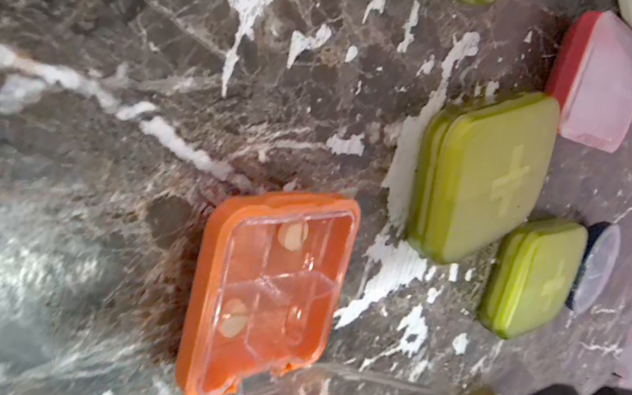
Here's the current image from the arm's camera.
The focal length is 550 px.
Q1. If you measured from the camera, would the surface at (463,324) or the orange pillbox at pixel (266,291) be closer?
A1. The orange pillbox at pixel (266,291).

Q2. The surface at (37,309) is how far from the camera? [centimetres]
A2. About 14.9 centimetres.

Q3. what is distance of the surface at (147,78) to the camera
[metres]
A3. About 0.147 metres.

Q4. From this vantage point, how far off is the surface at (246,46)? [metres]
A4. About 0.166 metres.

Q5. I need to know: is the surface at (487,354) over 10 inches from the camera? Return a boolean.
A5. True

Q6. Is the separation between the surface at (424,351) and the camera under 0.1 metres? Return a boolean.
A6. False

